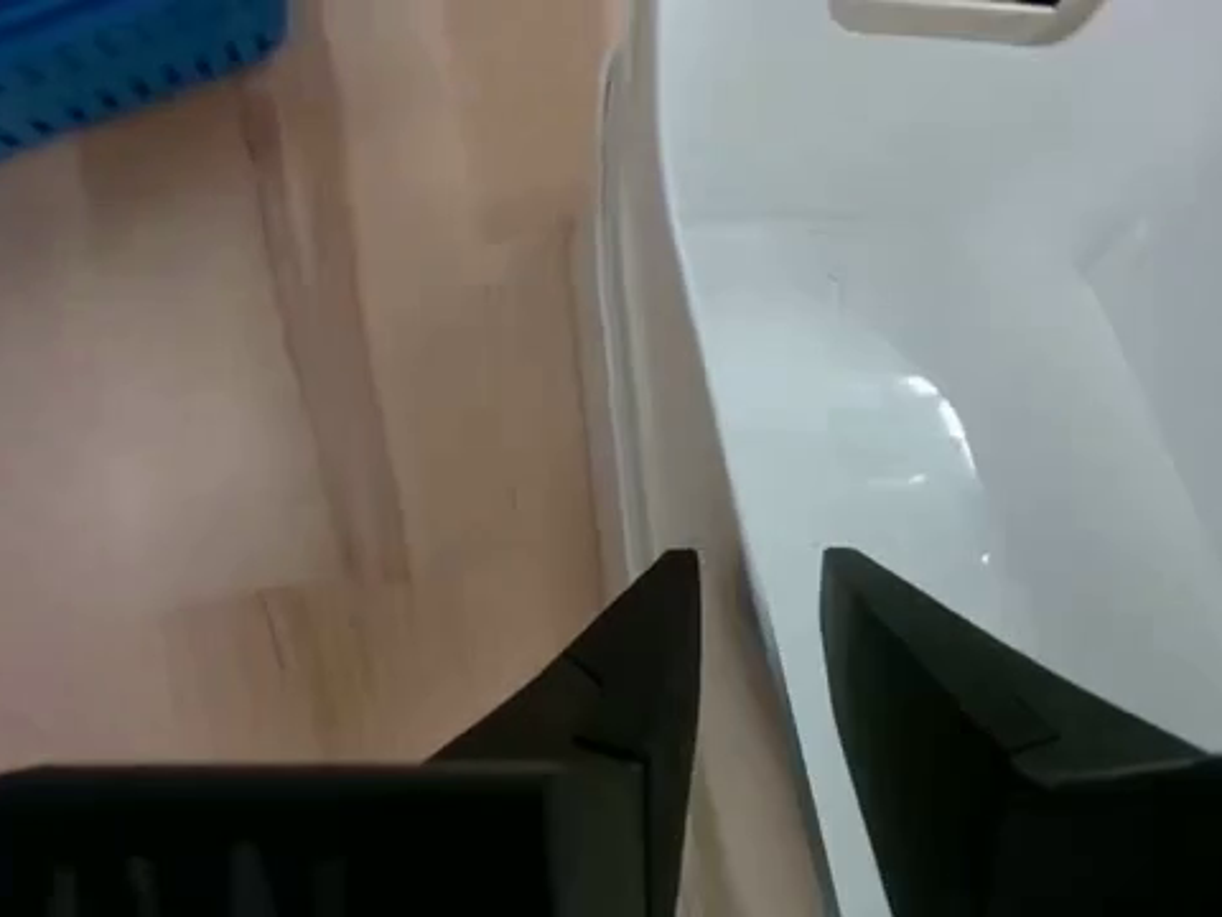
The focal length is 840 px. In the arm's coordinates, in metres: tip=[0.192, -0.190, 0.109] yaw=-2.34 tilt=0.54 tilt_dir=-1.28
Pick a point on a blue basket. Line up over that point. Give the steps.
Blue basket: at (19, 72)
Spot straight below the gripper: (611, 575)
Gap right in the picture ≈ -0.119 m
Gap up in the picture ≈ 0.092 m
Picture right, in the arm's axes = (cos(yaw), sin(yaw)) = (cos(-2.34), sin(-2.34)) = (-0.696, -0.718)
Picture up, in the arm's axes = (-sin(yaw), cos(yaw)) = (0.718, -0.696)
Move = gap right · picture right + gap up · picture up = -0.119 · (-0.696, -0.718) + 0.092 · (0.718, -0.696) = (0.149, 0.021) m
New position = tip + move = (0.192, -0.190) + (0.149, 0.021) = (0.341, -0.169) m
Length of the move = √(0.149² + 0.021²) = 0.150 m
Lined up before the move (within 0.02 m)? 0.150 ≥ 0.02, so no
